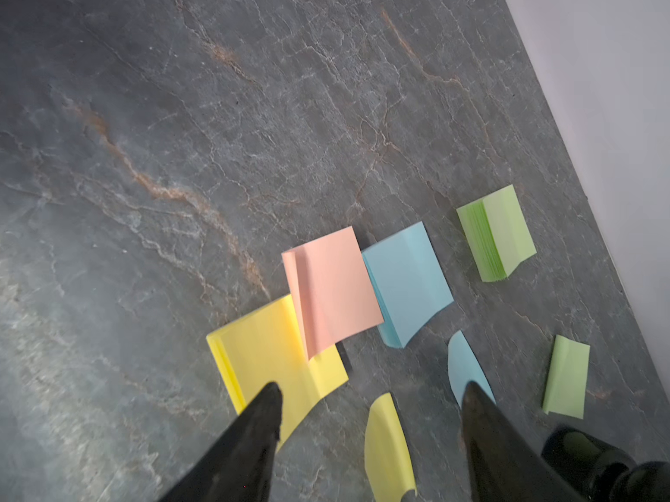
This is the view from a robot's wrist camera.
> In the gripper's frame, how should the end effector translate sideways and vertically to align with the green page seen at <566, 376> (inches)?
right: 8.5 inches, down: 7.3 inches
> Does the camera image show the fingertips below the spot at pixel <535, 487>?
nope
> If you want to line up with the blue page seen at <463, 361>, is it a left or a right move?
right
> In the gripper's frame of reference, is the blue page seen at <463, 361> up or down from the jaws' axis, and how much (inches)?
down: 5.3 inches
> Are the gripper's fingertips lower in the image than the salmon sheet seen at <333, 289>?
yep
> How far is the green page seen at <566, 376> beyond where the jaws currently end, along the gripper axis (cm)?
around 16.2 centimetres
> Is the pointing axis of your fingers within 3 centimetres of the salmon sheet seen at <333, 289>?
nope
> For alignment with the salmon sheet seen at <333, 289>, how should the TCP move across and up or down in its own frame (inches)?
left: 1.1 inches, down: 1.9 inches
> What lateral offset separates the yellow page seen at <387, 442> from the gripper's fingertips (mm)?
right: 14 millimetres
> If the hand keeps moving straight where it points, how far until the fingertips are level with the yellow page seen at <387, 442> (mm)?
around 82 millimetres
